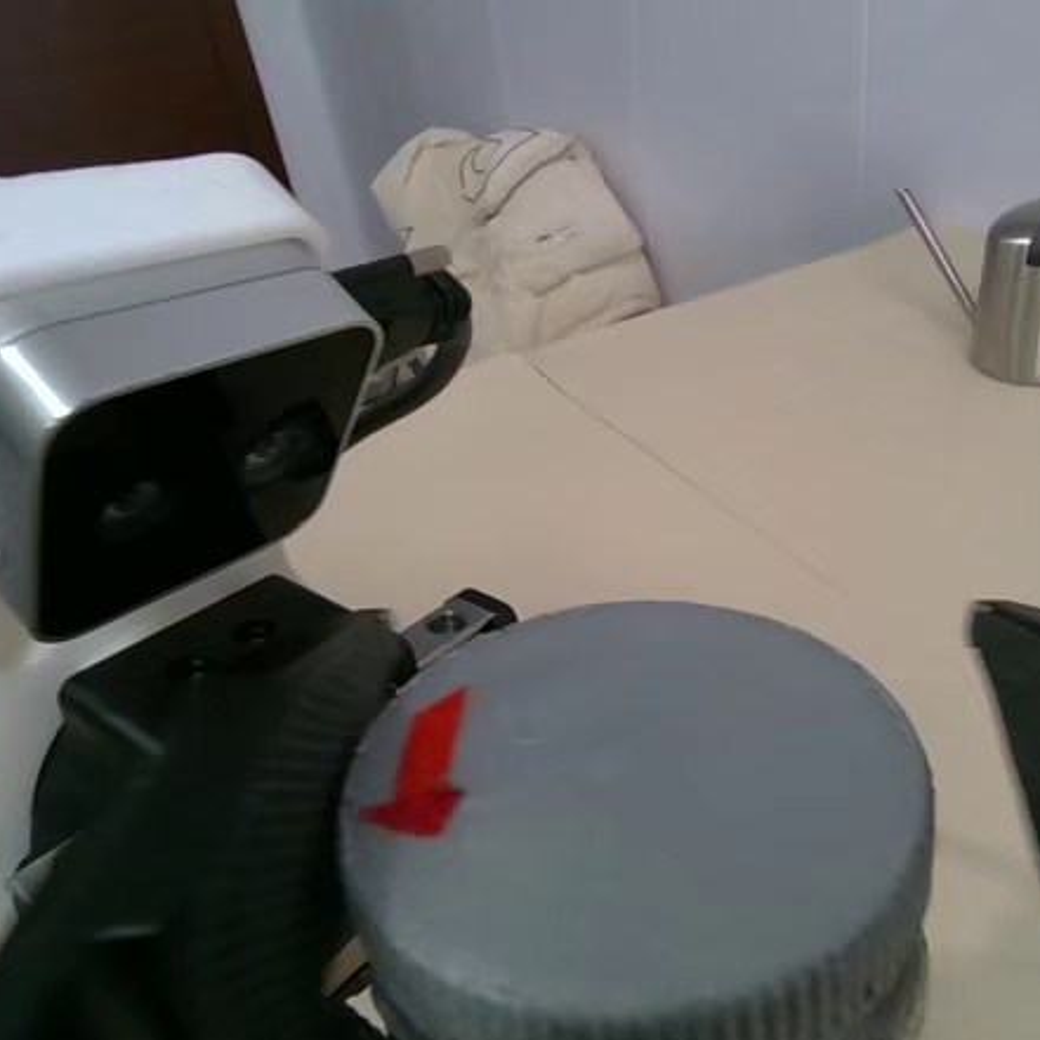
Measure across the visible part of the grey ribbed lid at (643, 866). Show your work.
Physical size ≈ 4.4 cm
Edges: (343, 866), (930, 866)
Size in the image = 930 − 343 = 587 px
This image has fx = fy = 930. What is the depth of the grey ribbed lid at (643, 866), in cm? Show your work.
Distance = focal length × physical size / size in the image = 930 × 4.4 / 587 = 7.0 cm
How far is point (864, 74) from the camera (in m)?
0.795
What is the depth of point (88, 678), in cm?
11.6
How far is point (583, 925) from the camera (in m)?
0.064
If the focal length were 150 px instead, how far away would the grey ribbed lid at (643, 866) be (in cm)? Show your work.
Distance = focal length × physical size / size in the image = 150 × 4.4 / 587 = 1.1 cm
